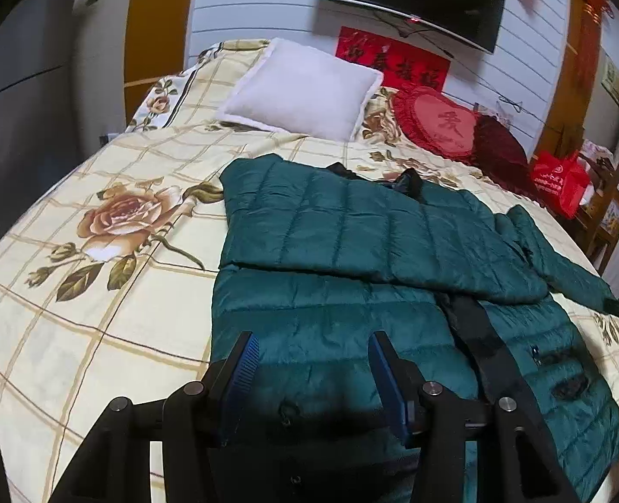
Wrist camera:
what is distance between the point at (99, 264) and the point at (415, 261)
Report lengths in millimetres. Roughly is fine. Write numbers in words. three hundred thirty-five millimetres
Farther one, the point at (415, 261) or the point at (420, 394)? the point at (415, 261)
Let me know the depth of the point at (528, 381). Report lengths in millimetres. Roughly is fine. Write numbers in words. one hundred fifty-seven millimetres
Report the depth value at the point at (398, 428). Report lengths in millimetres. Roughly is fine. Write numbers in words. sixty-three millimetres
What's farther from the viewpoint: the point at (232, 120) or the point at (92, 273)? the point at (232, 120)
